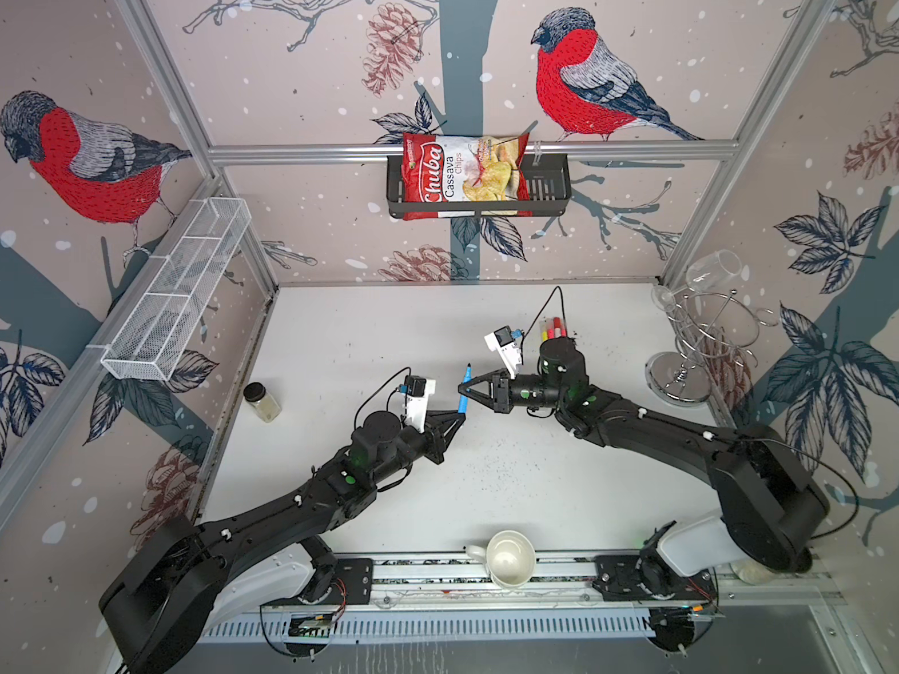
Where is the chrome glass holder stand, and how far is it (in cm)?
(716, 326), 103.4 cm
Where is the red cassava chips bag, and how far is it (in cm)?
(443, 176), 89.9 cm
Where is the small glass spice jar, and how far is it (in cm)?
(258, 397), 88.6 cm
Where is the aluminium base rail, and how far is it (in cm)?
(375, 599), 73.5 cm
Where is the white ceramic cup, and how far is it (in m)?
(509, 554), 0.766 m
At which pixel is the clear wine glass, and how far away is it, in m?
(725, 263), 0.824 m
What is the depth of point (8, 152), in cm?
54.9
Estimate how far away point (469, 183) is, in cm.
89.9
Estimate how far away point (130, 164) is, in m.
0.756
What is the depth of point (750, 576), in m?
0.741
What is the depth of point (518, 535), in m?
0.709
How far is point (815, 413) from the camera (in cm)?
75.8
